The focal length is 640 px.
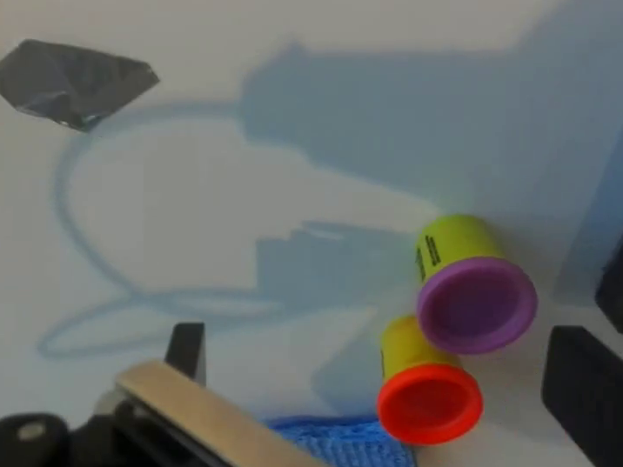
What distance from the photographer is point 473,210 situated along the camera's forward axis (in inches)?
12.56

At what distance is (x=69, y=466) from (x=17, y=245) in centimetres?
25.9

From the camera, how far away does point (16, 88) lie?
11.12 inches

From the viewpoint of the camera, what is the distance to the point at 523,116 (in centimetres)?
29.4

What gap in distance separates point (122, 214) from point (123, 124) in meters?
0.049

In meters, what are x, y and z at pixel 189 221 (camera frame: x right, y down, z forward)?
(-0.062, -0.006, 0.321)

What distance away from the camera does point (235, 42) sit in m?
0.274

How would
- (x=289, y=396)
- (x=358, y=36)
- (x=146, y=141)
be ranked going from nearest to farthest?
1. (x=358, y=36)
2. (x=146, y=141)
3. (x=289, y=396)

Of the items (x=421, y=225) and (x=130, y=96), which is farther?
(x=421, y=225)

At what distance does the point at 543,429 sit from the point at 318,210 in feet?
0.687

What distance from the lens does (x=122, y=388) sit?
4.41 inches

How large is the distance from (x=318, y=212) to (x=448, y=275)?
72mm

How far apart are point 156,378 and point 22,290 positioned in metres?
0.265

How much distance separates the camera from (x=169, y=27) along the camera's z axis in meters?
0.270

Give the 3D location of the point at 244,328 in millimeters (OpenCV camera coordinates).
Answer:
(-38, 54, 358)

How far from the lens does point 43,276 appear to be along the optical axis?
0.339 meters

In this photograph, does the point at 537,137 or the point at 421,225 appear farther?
the point at 421,225

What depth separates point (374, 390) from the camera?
1.257 ft

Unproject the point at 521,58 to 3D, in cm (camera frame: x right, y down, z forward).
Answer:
(8.8, -7.3, 28.0)

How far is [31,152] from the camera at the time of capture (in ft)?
0.983

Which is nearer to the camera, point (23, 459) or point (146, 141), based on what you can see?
point (23, 459)

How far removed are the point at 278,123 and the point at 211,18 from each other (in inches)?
2.14

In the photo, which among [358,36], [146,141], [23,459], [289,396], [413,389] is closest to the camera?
[23,459]
